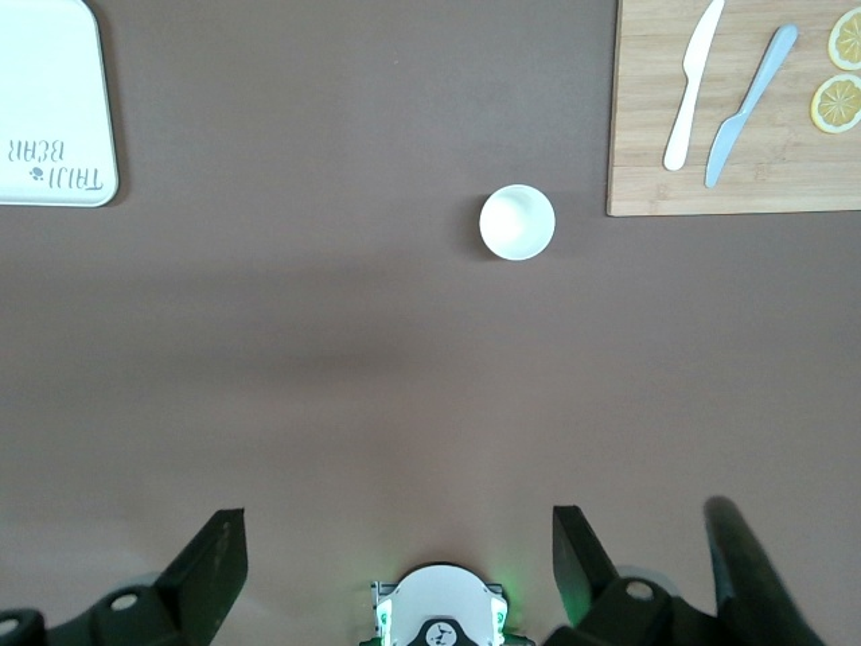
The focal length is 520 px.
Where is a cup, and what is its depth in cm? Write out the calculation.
Position in the image: (518, 221)
Endpoints: (490, 249), (544, 195)
Span in pixels = √((544 - 490)² + (249 - 195)²) = 76 px
Actual span ≈ 7.8 cm
Distance from the camera = focal length × actual span / span in pixels = 520 × 7.8 / 76 = 53.4 cm
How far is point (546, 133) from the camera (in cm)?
58.5
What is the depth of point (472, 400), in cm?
67.0
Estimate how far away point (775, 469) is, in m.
0.692
